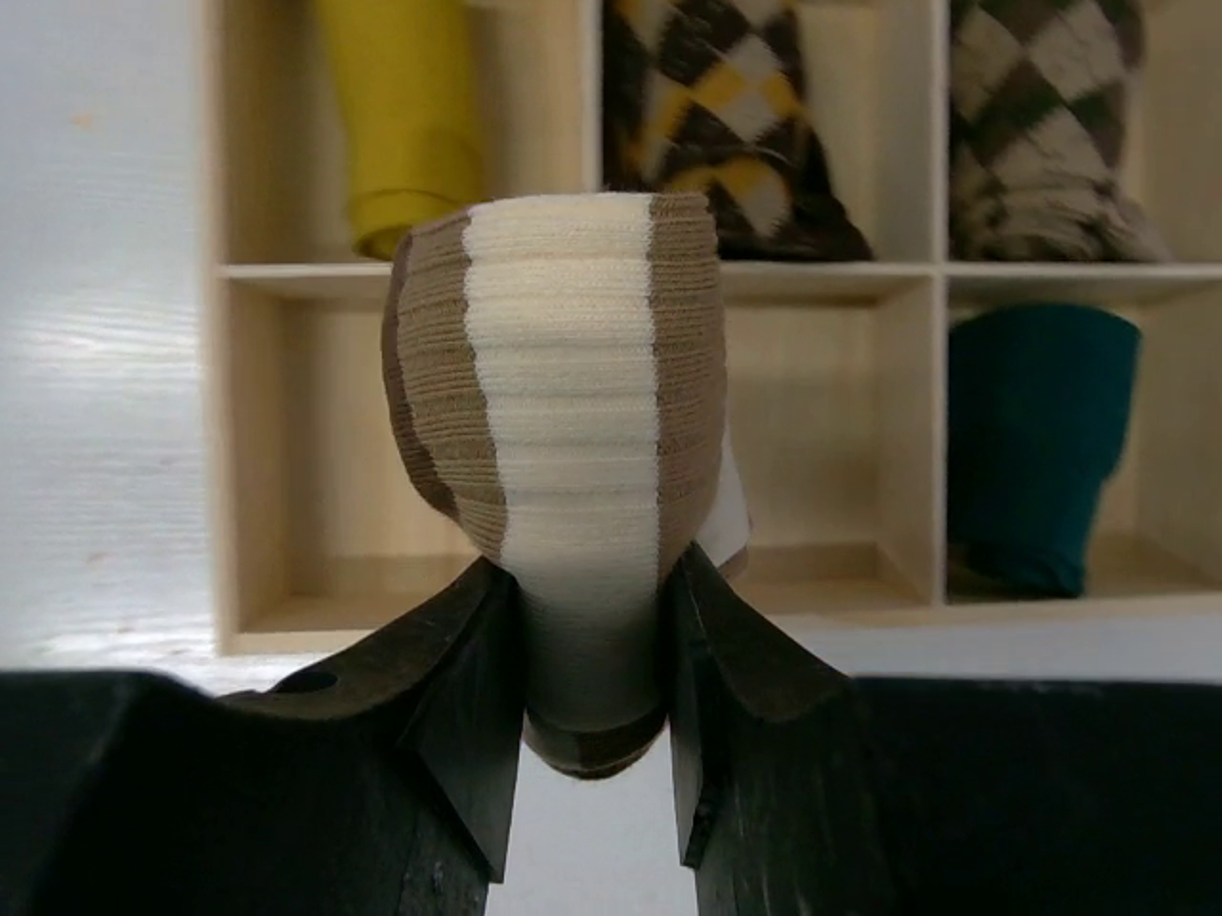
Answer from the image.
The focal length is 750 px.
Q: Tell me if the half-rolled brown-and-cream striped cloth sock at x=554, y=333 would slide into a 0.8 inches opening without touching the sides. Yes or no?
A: no
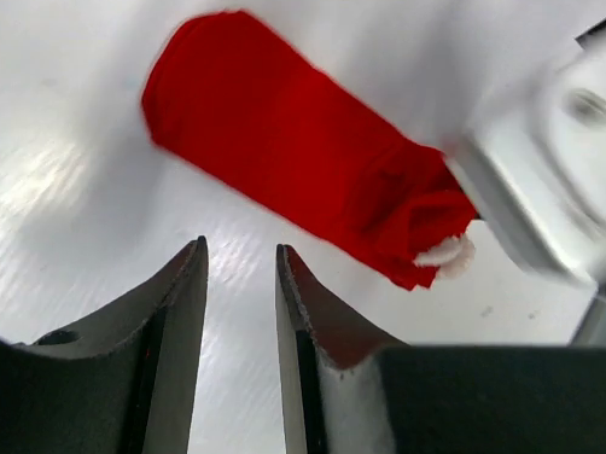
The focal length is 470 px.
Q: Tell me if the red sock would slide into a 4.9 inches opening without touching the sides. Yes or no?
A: yes
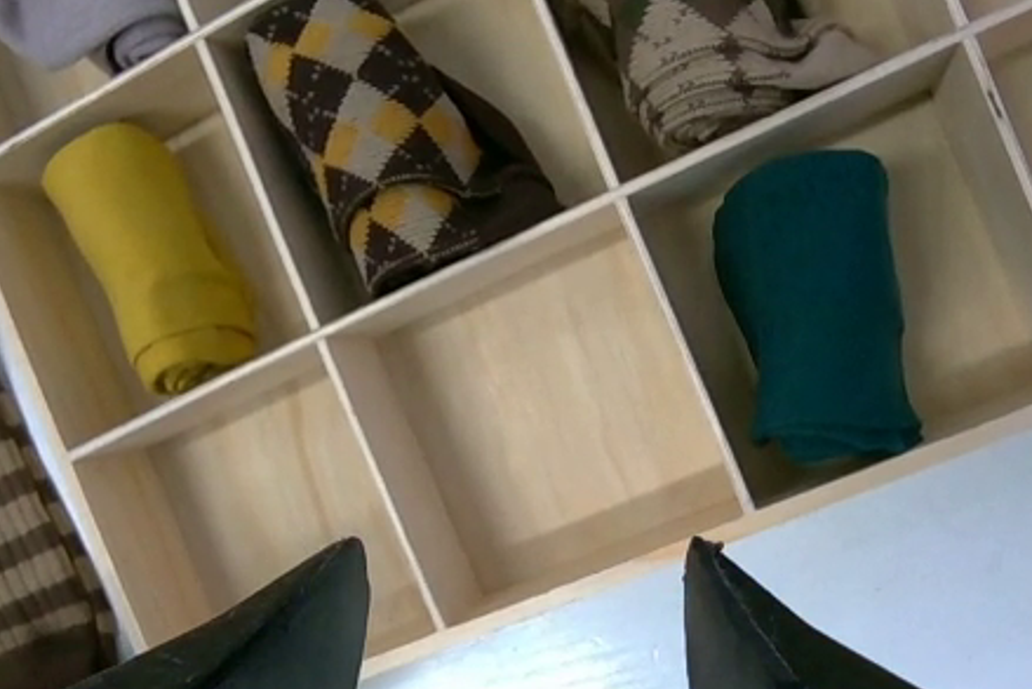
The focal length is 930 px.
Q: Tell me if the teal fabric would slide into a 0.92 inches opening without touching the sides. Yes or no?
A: no
